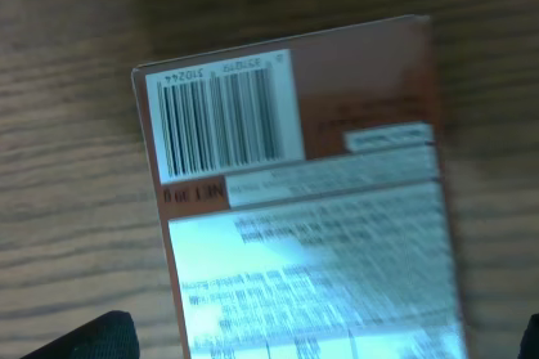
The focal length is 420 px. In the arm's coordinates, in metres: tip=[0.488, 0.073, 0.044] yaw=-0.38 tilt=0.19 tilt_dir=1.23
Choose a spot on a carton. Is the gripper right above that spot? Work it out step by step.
Carton: pixel (295, 200)
Where the gripper would land: (321, 315)
Offset right in the picture ≈ -0.007 m
Offset up in the picture ≈ 0.027 m
Picture right, in the arm's axes = (cos(yaw), sin(yaw)) = (cos(-0.38), sin(-0.38)) = (0.929, -0.371)
Picture up, in the arm's axes = (-sin(yaw), cos(yaw)) = (0.371, 0.929)
Move = offset right × picture right + offset up × picture up = -0.007 × (0.929, -0.371) + 0.027 × (0.371, 0.929) = (0.004, 0.028) m
New position = tip + move = (0.488, 0.073) + (0.004, 0.028) = (0.492, 0.101) m
Distance to move = √(0.004² + 0.028²) = 0.028 m
Lined up (within 0.02 m)? 0.028 ≥ 0.02, so no
